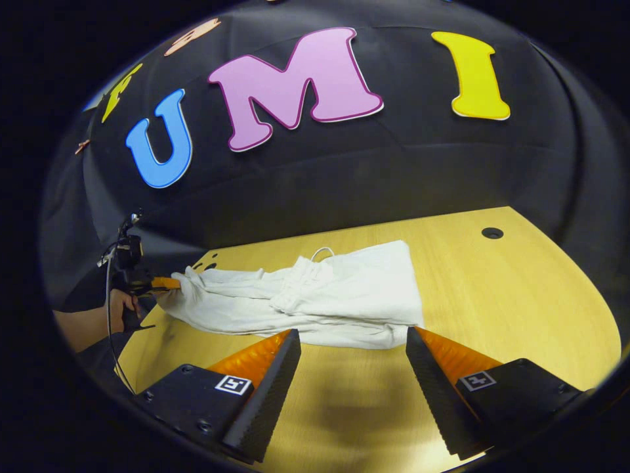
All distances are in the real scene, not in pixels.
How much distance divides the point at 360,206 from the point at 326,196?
9.6cm

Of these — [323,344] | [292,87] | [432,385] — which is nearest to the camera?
[432,385]

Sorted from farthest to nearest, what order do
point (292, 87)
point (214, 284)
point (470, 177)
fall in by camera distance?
point (214, 284), point (470, 177), point (292, 87)

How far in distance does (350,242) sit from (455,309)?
34.0cm

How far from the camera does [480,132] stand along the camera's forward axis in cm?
31.6

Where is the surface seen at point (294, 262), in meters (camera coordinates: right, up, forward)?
(-0.056, -0.078, 0.557)

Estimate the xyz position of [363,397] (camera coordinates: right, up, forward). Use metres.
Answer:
(0.050, -0.231, 0.186)

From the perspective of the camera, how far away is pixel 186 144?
0.46 m

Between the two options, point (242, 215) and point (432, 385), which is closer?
point (432, 385)

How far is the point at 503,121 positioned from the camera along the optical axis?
268 millimetres

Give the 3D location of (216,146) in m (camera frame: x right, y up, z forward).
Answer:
(-0.264, 0.261, 0.459)

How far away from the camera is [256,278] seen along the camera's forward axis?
1.778 feet

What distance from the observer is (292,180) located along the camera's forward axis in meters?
0.51

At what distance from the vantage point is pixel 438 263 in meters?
0.36

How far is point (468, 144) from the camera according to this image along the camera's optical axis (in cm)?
34.9

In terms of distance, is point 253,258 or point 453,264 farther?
point 253,258

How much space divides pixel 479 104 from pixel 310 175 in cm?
45.9

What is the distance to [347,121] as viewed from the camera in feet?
1.26

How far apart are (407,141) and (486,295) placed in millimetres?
387

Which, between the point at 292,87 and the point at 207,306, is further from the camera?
the point at 207,306

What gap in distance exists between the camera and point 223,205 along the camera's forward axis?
608 mm

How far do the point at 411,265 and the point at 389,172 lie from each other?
0.840 ft

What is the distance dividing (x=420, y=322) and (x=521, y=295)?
0.19 m
